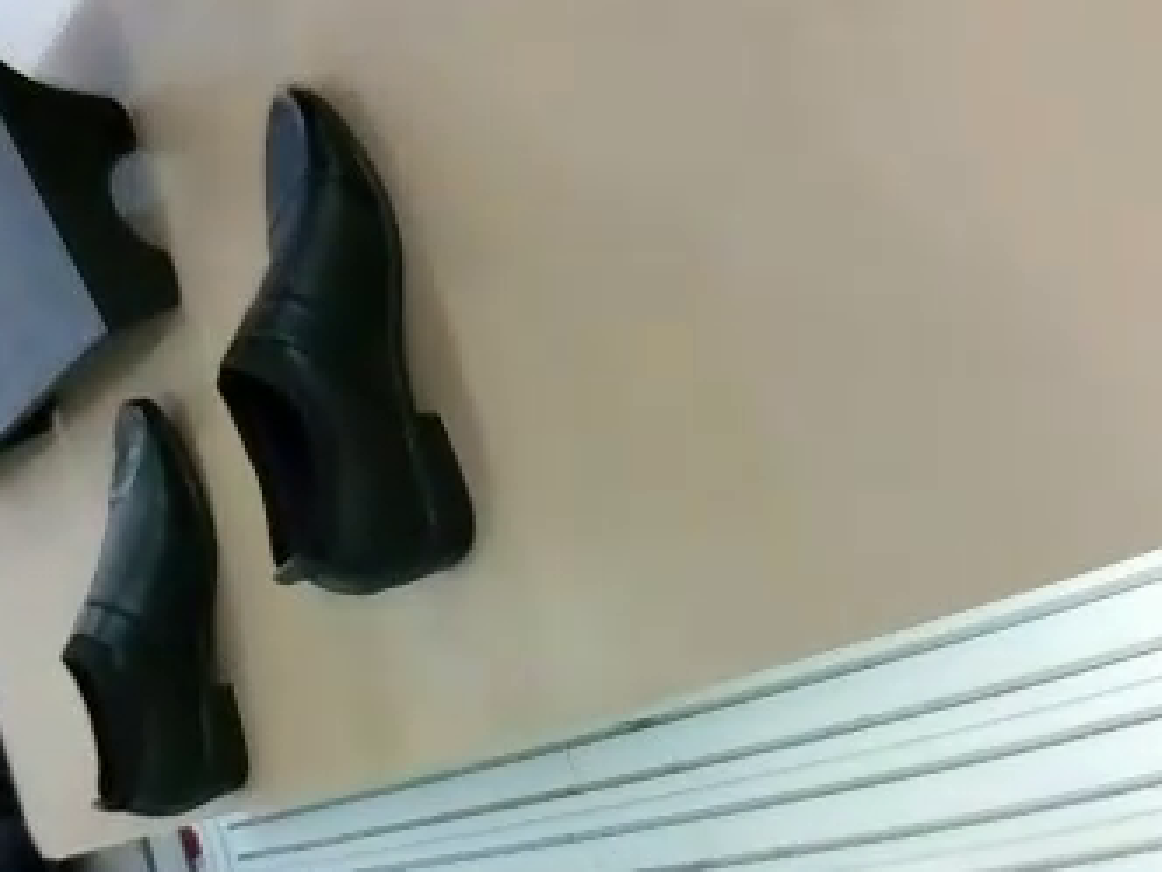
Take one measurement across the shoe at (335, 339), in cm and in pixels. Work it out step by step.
Actual size ≈ 9.2 cm
Edge pixels: (223, 370), (402, 322)
Size in the image = √((402 - 223)² + (370 - 322)²) = 185 px
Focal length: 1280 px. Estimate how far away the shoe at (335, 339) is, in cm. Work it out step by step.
Distance = focal length × actual size / size in the image = 1280 × 9.2 / 185 = 63.7 cm
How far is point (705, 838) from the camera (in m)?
0.725
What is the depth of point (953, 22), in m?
0.397
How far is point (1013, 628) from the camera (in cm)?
55.7
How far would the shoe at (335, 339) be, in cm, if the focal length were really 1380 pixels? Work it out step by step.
Distance = focal length × actual size / size in the image = 1380 × 9.2 / 185 = 68.6 cm
